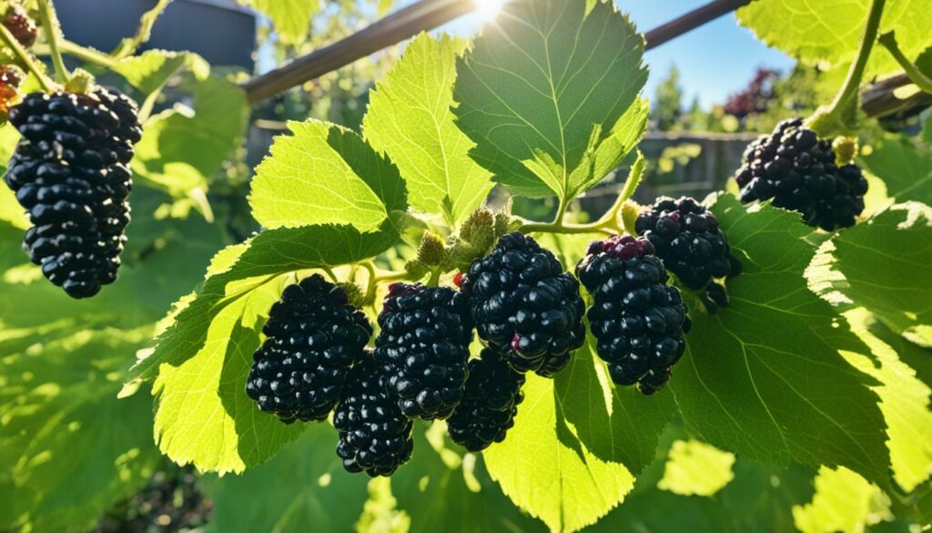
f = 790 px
point <361, 458> camera distance: 152 mm.
estimated depth of the green leaf at <776, 357>: 155 mm.
the mulberry at <633, 311> camera distance: 135 mm.
